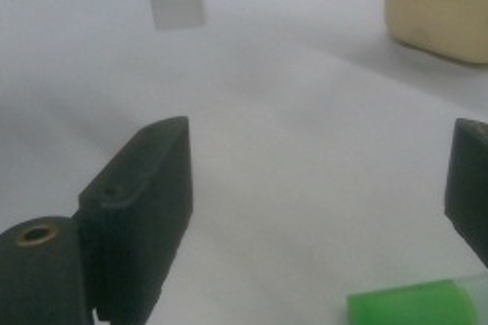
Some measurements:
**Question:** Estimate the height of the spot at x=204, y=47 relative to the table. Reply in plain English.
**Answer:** It's 0.0cm up.

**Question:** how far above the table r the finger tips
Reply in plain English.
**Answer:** I'd estimate 8.7cm.

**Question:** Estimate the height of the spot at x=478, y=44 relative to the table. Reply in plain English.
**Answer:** Its height is 2.2cm.

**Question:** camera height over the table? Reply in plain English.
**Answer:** The camera is at 16.8cm.

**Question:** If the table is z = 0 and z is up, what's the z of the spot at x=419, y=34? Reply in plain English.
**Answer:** It's 1.7cm up.

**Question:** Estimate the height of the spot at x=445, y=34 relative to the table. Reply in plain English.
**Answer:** It's 2.2cm up.

